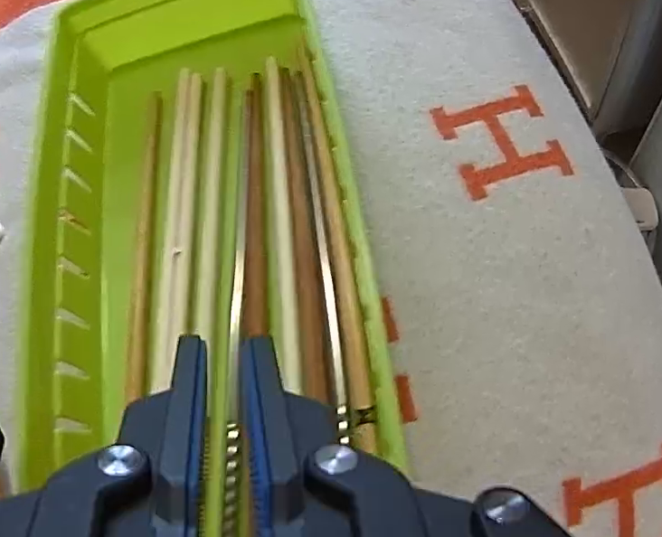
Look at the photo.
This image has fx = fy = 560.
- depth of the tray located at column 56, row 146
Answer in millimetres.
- 201 mm
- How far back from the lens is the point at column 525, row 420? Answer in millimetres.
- 176 mm
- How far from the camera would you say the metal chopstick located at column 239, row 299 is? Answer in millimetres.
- 201 mm
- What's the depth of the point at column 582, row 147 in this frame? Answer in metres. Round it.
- 0.21 m
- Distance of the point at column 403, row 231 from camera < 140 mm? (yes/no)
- no
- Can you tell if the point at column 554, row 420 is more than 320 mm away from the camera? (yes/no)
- no
